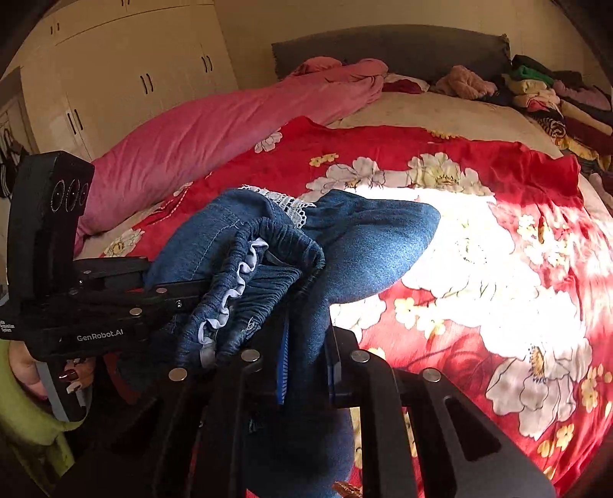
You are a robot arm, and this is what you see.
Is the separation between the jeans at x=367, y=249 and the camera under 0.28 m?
yes
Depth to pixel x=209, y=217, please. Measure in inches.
6.2 in or so.
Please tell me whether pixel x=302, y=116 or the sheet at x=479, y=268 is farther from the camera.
Pixel x=302, y=116 is the farther one.
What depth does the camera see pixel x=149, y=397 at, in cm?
Roughly 5.2 cm.
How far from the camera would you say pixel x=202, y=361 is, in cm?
It's 9.0 cm away.
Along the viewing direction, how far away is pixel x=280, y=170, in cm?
Depth: 39.0 cm.
